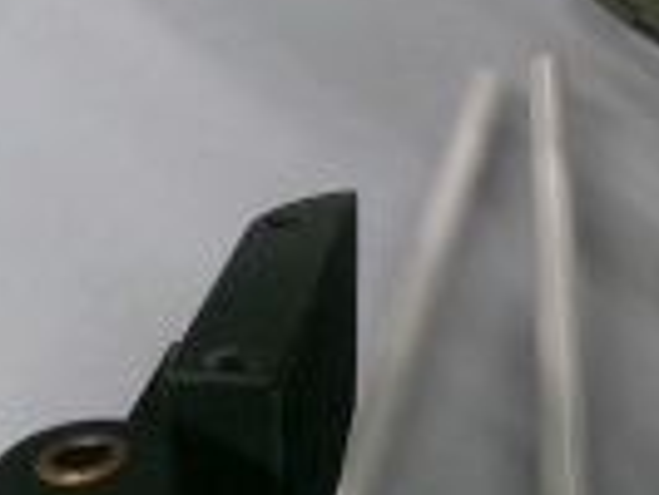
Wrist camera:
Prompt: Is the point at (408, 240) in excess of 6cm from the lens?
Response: yes

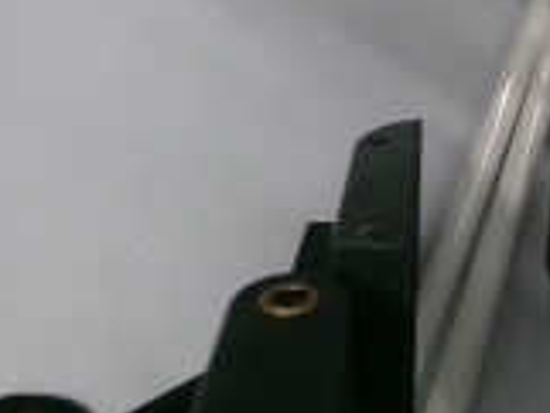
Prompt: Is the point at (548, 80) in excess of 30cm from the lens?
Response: no

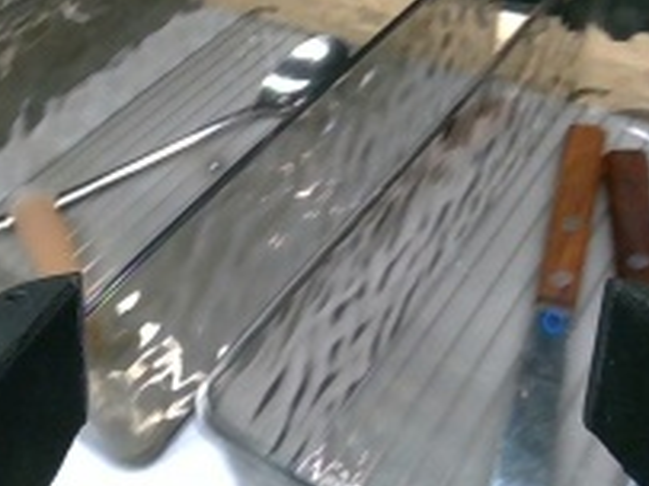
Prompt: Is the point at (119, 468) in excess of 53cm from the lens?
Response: no

